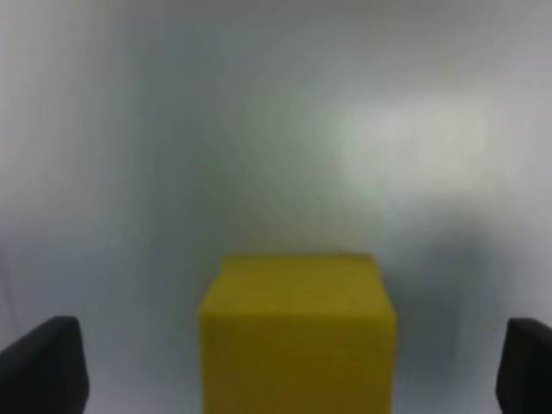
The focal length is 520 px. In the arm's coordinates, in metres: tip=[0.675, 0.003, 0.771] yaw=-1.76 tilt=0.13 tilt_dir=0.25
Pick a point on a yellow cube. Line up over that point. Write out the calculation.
Yellow cube: pixel (297, 331)
Spot straight below the gripper: (294, 337)
Error right in the image ≈ 0.000 m
Error up in the image ≈ 0.005 m
Image right, in the arm's axes = (cos(yaw), sin(yaw)) = (cos(-1.76), sin(-1.76)) = (-0.188, -0.982)
Image up, in the arm's axes = (-sin(yaw), cos(yaw)) = (0.982, -0.188)
Move = error right × image right + error up × image up = 0.000 × (-0.188, -0.982) + 0.005 × (0.982, -0.188) = (0.005, -0.001) m
New position = tip + move = (0.675, 0.003) + (0.005, -0.001) = (0.680, 0.002) m
Length of the move = √(0.005² + (-0.001)²) = 0.005 m
Lined up already (within 0.02 m)? 0.005 < 0.02, so yes
